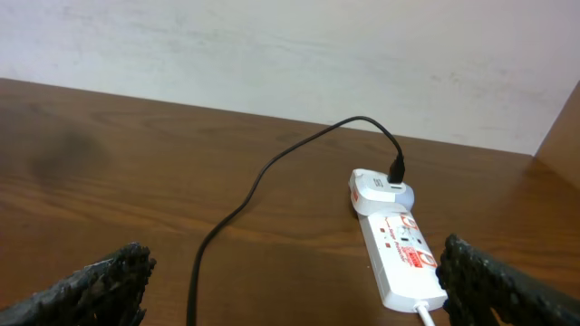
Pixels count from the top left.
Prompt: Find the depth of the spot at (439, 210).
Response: approx. 0.416 m

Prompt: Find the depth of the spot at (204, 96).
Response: approx. 0.601 m

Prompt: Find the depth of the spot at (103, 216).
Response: approx. 0.322 m

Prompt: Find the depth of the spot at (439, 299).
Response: approx. 0.262 m

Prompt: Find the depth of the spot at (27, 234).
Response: approx. 0.288 m

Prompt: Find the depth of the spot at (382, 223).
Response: approx. 0.331 m

